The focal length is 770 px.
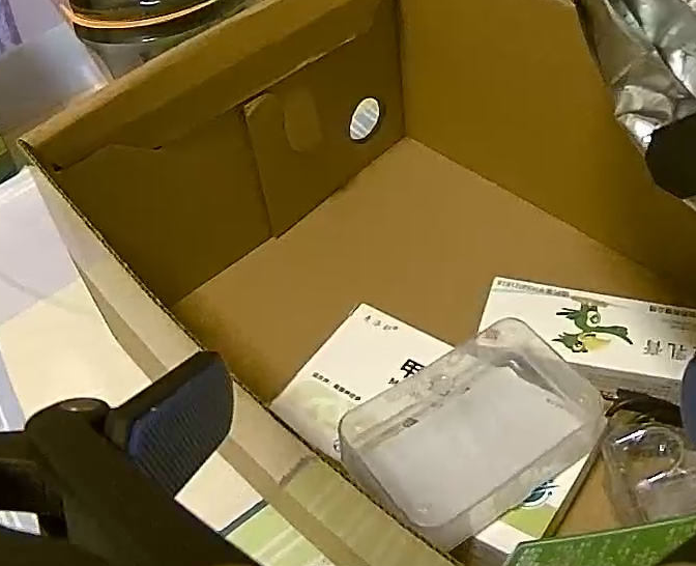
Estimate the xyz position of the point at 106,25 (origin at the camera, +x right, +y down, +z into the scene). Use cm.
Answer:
(-14.6, -14.5, 42.2)

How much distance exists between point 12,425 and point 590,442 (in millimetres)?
267

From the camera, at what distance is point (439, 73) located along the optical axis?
39.9 centimetres

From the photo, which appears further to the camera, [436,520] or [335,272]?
[335,272]

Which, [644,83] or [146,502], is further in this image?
[644,83]

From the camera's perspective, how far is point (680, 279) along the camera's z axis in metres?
0.358

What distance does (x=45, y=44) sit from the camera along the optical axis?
1.903 ft

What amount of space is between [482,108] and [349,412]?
0.178 metres

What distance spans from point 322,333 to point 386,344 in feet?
0.163

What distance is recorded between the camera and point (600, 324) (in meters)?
0.321

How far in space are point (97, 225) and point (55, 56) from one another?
310 millimetres

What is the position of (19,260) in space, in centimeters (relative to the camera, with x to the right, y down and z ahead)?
(-19.3, -0.8, 42.6)

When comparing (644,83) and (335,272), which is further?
(335,272)

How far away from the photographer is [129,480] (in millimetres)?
84

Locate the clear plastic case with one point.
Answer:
(471, 440)

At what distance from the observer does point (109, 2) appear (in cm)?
41.6

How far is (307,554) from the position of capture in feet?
0.992

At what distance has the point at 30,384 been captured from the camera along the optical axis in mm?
369

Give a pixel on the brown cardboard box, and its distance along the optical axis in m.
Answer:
(433, 232), 0.407 m
